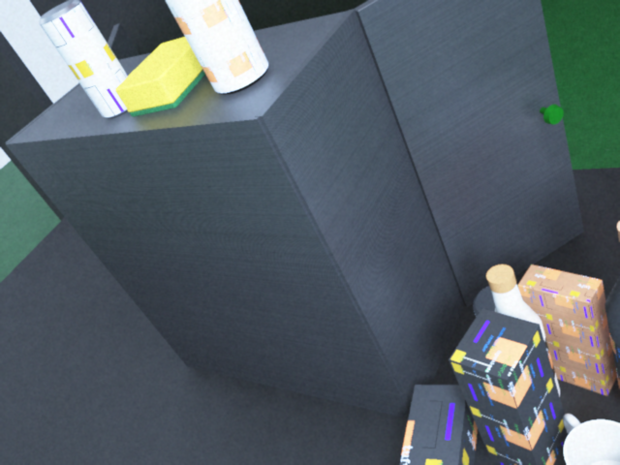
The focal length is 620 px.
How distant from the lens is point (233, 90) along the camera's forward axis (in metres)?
0.657

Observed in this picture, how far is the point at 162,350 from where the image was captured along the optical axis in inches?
48.16

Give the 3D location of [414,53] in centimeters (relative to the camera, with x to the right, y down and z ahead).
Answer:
(12.7, -21.8, 75.5)

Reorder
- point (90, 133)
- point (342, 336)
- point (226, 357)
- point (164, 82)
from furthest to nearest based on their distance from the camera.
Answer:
1. point (226, 357)
2. point (342, 336)
3. point (90, 133)
4. point (164, 82)

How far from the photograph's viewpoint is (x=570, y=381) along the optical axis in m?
0.821

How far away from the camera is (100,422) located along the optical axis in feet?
3.726

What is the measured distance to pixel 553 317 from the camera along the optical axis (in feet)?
2.456

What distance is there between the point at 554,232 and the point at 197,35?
0.654 metres

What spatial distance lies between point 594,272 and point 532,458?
0.356 metres

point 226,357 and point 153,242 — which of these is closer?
point 153,242

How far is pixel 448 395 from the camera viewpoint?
809mm

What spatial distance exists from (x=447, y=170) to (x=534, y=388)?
12.49 inches

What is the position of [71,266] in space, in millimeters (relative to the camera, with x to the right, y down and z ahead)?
(-633, 91, 1641)

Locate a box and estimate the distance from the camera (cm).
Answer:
(511, 389), 63.3 cm

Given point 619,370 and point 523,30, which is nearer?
point 619,370

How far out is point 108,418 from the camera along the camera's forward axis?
1137mm

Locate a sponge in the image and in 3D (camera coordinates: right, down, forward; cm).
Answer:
(161, 78), at (-16.4, -17.0, 68.4)

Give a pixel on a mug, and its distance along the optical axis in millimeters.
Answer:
(591, 442), 708 millimeters

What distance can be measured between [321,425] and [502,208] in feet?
1.393

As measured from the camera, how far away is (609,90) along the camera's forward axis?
244.8cm
